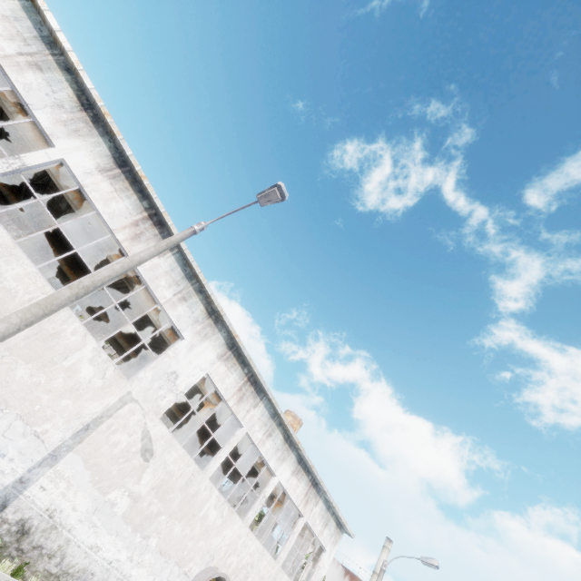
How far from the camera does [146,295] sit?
14.4 meters

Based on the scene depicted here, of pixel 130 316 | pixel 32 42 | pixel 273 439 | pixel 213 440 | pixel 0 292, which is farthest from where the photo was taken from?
pixel 213 440

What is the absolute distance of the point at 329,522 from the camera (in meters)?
19.6

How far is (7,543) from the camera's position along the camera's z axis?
8688 millimetres

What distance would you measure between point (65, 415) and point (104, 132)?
1009 centimetres

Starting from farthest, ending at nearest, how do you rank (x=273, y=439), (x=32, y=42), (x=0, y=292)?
(x=273, y=439) → (x=32, y=42) → (x=0, y=292)

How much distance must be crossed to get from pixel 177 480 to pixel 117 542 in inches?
101

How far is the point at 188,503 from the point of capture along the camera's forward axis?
12.7 m

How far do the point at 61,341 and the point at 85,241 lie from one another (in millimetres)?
14143

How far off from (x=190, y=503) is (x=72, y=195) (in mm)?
14213

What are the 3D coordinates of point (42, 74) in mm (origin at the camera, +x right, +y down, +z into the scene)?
(-8106, -7039, 9484)

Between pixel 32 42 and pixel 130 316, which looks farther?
pixel 130 316

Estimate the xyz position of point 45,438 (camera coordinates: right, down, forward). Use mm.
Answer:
(-7882, 4753, 9359)

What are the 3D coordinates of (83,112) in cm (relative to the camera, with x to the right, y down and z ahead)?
(-730, -631, 1027)

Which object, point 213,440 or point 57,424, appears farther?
point 213,440

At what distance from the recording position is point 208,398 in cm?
1666

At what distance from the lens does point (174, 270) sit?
12453 mm

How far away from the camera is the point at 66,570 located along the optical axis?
9.66 meters

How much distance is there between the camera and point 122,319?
1062 inches

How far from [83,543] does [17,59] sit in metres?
16.0

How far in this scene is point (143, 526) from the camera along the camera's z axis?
11367 mm

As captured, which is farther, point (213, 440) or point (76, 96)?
point (213, 440)

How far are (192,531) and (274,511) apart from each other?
9.44 meters
